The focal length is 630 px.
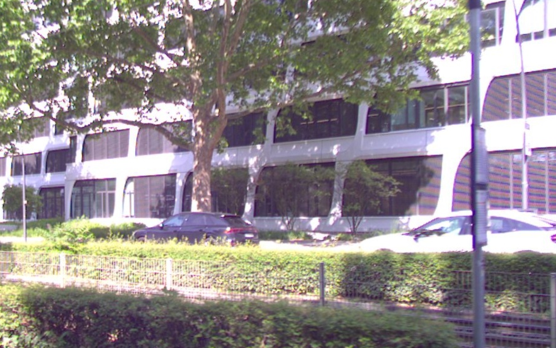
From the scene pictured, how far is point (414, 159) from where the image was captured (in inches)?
1402

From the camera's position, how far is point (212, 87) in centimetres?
2500

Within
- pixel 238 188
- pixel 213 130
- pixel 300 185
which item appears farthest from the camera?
pixel 238 188

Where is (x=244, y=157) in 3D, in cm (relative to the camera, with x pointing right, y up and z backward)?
(-218, 104, -4047)

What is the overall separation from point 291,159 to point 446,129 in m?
8.65

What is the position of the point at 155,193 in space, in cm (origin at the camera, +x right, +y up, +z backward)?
(-875, -134, -4431)

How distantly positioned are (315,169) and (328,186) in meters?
6.54

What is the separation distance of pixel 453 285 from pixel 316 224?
89.2ft

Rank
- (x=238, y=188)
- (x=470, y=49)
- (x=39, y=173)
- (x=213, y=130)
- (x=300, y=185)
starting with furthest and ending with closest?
(x=39, y=173) > (x=238, y=188) > (x=300, y=185) > (x=213, y=130) > (x=470, y=49)

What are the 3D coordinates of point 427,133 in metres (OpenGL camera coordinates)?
(7.45, 1.99, -35.12)

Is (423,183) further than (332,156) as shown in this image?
No

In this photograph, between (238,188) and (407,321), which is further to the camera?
(238,188)

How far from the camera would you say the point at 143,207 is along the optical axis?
4476cm

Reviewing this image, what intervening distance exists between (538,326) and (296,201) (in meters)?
25.0

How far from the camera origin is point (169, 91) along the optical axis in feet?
99.7

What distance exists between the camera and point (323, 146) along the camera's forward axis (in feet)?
124

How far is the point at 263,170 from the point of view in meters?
39.9

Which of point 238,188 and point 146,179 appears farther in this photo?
point 146,179

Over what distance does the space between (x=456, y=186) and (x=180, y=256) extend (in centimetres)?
2368

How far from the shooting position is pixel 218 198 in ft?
115

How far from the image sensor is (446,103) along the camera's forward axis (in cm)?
3493

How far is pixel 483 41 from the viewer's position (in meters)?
3.94

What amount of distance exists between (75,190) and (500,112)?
99.9 feet
